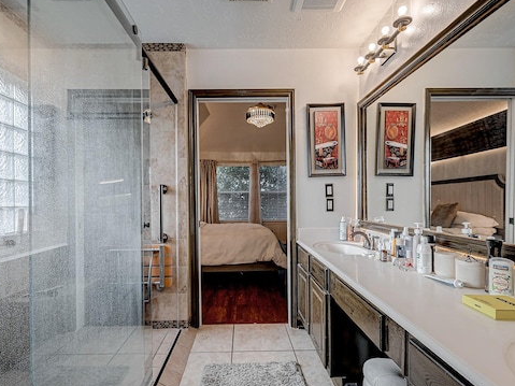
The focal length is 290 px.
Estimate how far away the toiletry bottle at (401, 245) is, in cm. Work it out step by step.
Opposite edges: (399, 233), (401, 258)
Real size ≈ 14.8 cm
Size in pixels = √((401 − 399)² + (258 − 233)²) = 25 px
Depth = focal length × real size ÷ size in pixels = 290 × 14.8 ÷ 25 = 171.7 cm
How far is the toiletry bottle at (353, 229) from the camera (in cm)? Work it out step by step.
Opposite edges: (355, 218), (350, 241)
Real size ≈ 21.0 cm
Size in pixels = √((355 − 350)² + (241 − 218)²) = 24 px
Depth = focal length × real size ÷ size in pixels = 290 × 21.0 ÷ 24 = 253.8 cm
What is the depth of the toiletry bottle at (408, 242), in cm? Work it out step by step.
Opposite edges: (407, 226), (408, 259)
Real size ≈ 18.4 cm
Size in pixels = √((408 − 407)² + (259 − 226)²) = 33 px
Depth = focal length × real size ÷ size in pixels = 290 × 18.4 ÷ 33 = 161.7 cm
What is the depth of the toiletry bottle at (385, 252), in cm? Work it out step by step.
Opposite edges: (384, 240), (385, 262)
Real size ≈ 14.0 cm
Size in pixels = √((385 − 384)² + (262 − 240)²) = 22 px
Depth = focal length × real size ÷ size in pixels = 290 × 14.0 ÷ 22 = 184.5 cm
